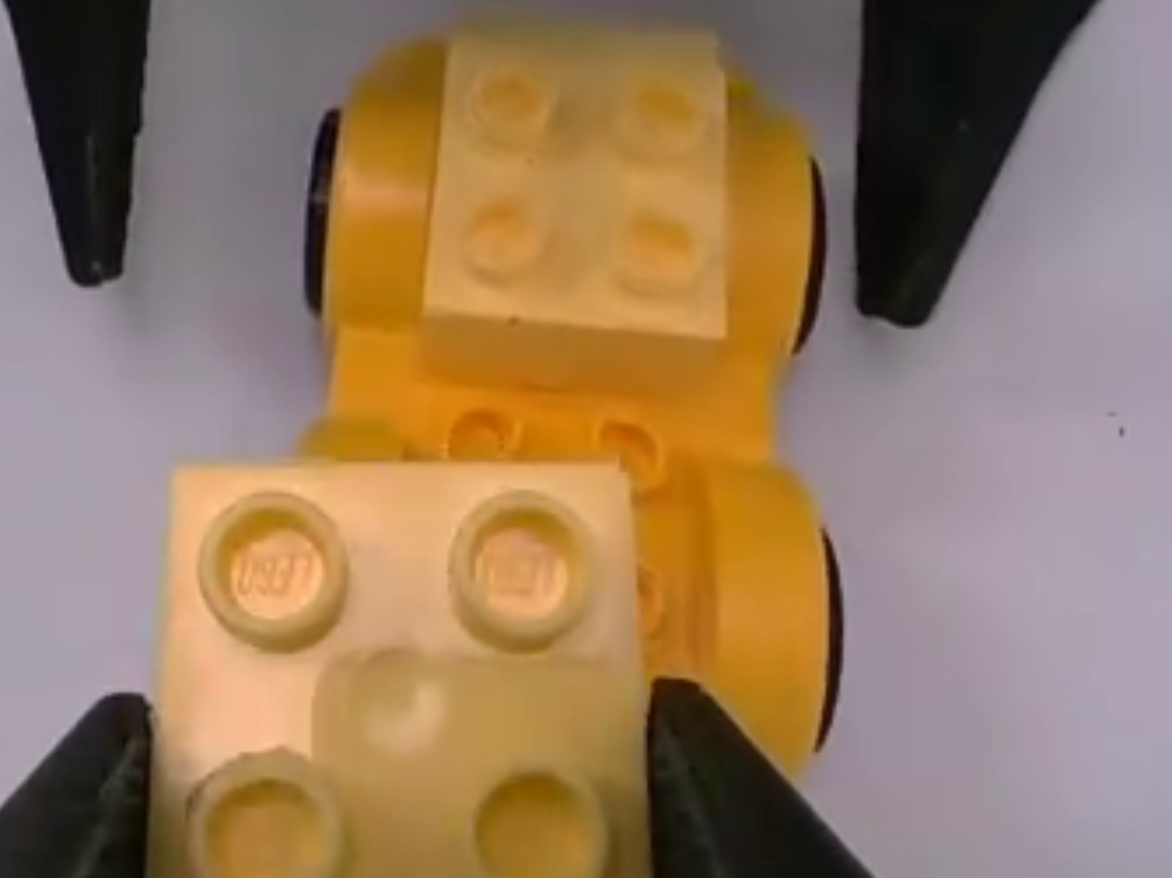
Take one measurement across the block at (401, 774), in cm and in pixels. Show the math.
True span ≈ 3.0 cm
Edges: (155, 774), (641, 774)
Span in the image = 641 - 155 = 486 px
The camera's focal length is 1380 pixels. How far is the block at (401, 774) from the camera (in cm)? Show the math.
Depth = focal length * true span / span in the image = 1380 * 3.0 / 486 = 8.5 cm
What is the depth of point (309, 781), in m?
0.082
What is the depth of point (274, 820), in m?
0.083
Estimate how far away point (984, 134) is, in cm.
15.0
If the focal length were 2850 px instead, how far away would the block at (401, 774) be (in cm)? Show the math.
Depth = focal length * true span / span in the image = 2850 * 3.0 / 486 = 17.6 cm
